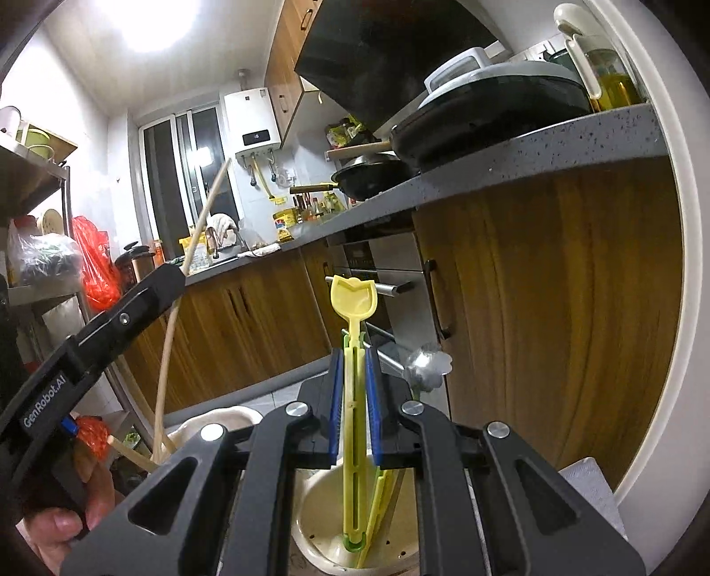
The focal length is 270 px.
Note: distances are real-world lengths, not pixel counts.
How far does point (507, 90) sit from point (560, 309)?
26.2 centimetres

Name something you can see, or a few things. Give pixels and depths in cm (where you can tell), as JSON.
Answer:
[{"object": "cream perforated holder", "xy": [311, 509]}, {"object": "yellow plastic scoop-headed utensil", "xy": [354, 301], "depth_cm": 14.9}]

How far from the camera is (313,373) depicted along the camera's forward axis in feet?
5.20

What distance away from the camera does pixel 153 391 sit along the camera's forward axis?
1203 mm

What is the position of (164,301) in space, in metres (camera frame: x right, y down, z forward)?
(-0.090, 0.005, 0.110)

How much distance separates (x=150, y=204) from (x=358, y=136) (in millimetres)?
1667

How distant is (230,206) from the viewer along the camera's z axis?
1.85 m

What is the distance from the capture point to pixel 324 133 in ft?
5.72

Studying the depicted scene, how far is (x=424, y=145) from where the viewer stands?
0.33 meters

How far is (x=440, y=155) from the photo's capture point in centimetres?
33.0

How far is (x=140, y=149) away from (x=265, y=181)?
121.6 centimetres

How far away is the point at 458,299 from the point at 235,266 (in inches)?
47.63

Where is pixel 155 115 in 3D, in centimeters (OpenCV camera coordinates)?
(-167.6, -149.8, 150.8)

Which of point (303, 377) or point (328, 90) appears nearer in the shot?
point (328, 90)

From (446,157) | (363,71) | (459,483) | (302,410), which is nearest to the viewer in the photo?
(459,483)

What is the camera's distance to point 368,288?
15.3cm

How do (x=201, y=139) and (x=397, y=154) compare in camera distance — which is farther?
(x=201, y=139)

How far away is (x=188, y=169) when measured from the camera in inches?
69.36
